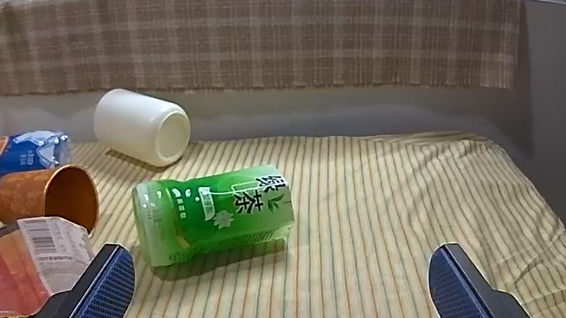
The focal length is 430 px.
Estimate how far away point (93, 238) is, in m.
0.343
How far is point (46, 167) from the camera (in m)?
0.372
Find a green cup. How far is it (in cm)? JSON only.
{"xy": [214, 217], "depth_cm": 30.3}
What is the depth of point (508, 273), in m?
0.290
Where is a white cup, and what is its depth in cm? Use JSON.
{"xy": [143, 126], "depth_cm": 42.8}
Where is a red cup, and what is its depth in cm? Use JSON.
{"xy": [26, 276], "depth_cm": 19.3}
